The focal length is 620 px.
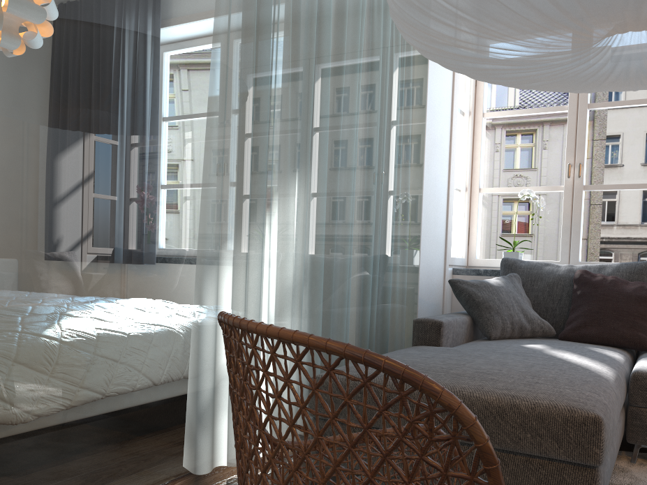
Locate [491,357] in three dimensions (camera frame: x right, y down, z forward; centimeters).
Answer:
(69, 47, 248)

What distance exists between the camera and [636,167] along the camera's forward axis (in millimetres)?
54760

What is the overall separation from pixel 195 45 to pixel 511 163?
62287 millimetres

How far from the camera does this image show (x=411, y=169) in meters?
3.46

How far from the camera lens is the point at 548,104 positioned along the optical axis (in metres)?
58.8

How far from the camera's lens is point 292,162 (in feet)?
7.87

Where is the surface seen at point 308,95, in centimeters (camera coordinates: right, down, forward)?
(-6, -57, 249)

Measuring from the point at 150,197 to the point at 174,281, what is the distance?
0.85 feet

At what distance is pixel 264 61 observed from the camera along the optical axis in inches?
87.8

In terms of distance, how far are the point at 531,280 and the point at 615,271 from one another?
17.5 inches

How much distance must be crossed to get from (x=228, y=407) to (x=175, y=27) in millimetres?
1200

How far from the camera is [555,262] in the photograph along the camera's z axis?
4.14 metres

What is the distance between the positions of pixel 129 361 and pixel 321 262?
1.09 m

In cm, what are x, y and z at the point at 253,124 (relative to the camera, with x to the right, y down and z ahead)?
(-24, -40, 217)

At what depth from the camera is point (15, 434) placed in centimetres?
138

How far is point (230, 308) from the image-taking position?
2.07 metres

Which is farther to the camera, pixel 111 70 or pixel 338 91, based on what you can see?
pixel 338 91

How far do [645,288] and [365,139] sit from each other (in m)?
1.67

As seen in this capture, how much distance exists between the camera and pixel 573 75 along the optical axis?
6.79 feet

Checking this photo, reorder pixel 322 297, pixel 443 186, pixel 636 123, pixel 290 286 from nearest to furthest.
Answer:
pixel 290 286 < pixel 322 297 < pixel 443 186 < pixel 636 123

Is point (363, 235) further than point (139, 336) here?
Yes

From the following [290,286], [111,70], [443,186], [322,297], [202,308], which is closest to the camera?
[111,70]

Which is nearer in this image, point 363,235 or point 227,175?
point 227,175
